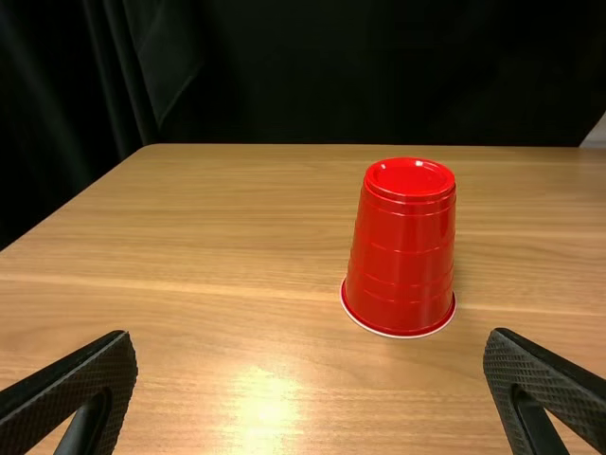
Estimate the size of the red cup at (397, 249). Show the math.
Physical size ≈ 13.3 cm
Opposite edges: (397, 337), (399, 158)
Size in the image = √((399 - 397)² + (337 - 158)²) = 179 px
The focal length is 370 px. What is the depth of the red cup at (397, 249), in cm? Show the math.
Distance from the camera = focal length · physical size / size in the image = 370 · 13.3 / 179 = 27.5 cm
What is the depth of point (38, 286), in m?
0.350
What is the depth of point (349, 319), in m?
0.297
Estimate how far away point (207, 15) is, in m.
0.586
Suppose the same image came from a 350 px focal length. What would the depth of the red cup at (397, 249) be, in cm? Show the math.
Distance from the camera = focal length · physical size / size in the image = 350 · 13.3 / 179 = 26.0 cm
